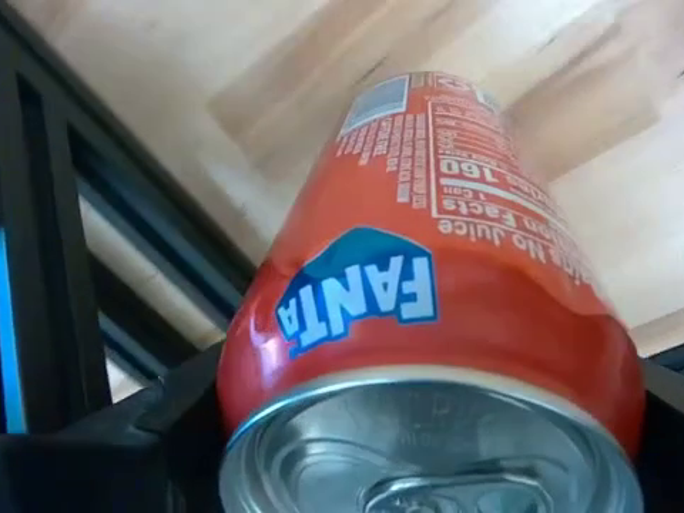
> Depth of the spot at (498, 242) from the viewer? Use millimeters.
~65 mm
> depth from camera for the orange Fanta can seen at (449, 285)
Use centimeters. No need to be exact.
~6 cm
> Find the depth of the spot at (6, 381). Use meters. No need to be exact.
~0.11 m
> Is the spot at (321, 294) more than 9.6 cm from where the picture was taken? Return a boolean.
False
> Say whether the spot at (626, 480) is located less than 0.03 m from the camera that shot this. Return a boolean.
False
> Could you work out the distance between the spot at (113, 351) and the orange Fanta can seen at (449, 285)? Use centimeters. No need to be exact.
~19 cm
